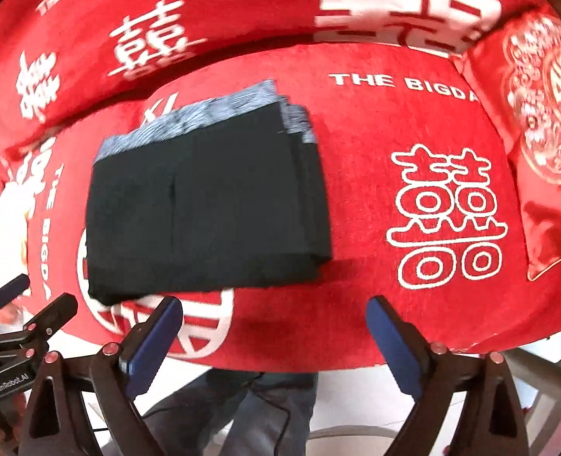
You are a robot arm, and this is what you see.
Where along the depth axis is point (261, 249), counting from the camera (cm)? No need to be exact. Leave out the unit.

19

Where along the depth axis is point (410, 270), counting from the camera (cm)? No need to be exact. Leave out the unit.

23

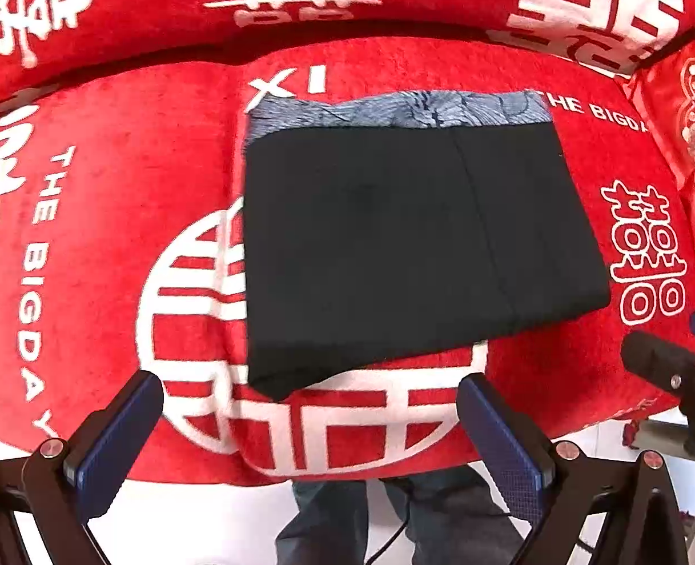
Where along the depth axis is point (452, 111), counting from the camera (cm)? No need to be exact. Leave out the unit.

25

Where along the depth axis is point (211, 427), counting from the camera (cm)? No need to be exact. Leave out the unit.

28

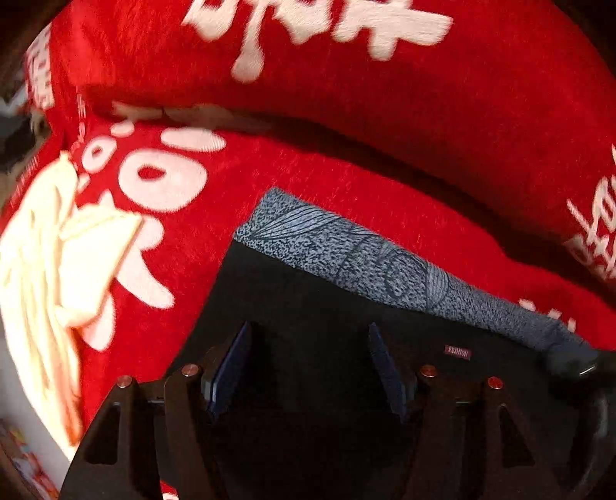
Where along the depth axis is point (136, 189), counting from the camera (cm)? No need to be exact. Leave out the unit.

18

Where along the depth axis is point (146, 344), counting from the camera (cm)? No need to be exact. Leave out the unit.

13

